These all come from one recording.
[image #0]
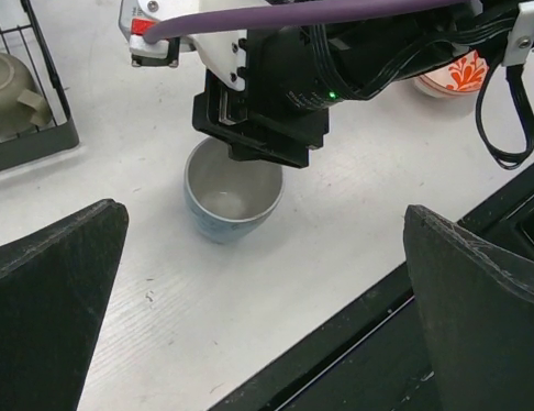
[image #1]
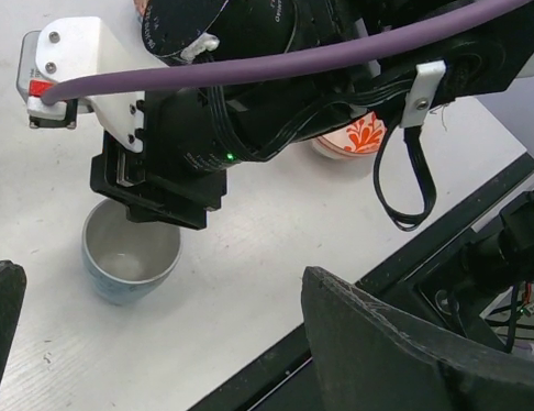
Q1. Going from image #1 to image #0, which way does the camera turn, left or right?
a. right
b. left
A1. b

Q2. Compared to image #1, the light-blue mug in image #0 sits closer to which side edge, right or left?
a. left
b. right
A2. b

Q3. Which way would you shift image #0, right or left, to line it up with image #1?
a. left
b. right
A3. a

